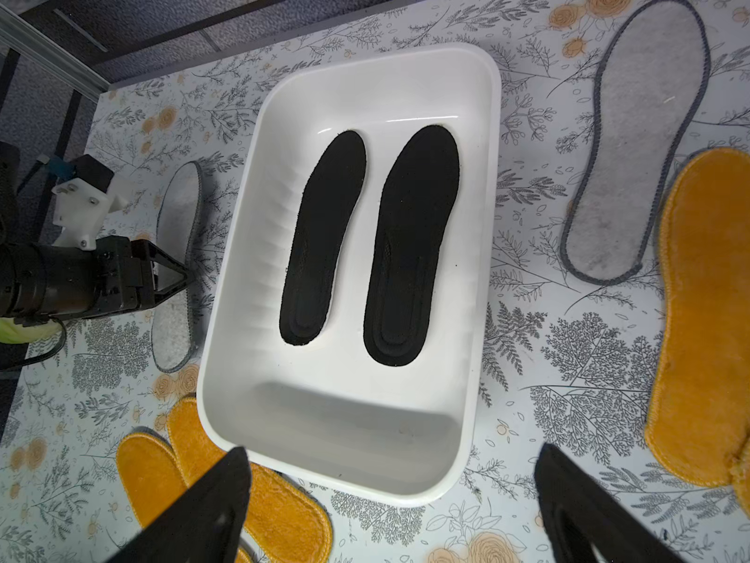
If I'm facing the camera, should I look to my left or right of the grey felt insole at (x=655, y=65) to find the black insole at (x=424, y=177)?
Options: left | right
right
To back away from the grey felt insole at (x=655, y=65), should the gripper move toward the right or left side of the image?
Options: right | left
left
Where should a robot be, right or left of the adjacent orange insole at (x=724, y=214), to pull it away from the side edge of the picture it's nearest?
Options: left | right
left
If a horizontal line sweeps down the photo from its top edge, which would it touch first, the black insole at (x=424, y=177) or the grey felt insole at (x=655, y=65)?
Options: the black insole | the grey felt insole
the grey felt insole
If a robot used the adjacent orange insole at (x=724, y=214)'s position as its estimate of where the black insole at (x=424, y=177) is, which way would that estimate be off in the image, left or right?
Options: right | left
right
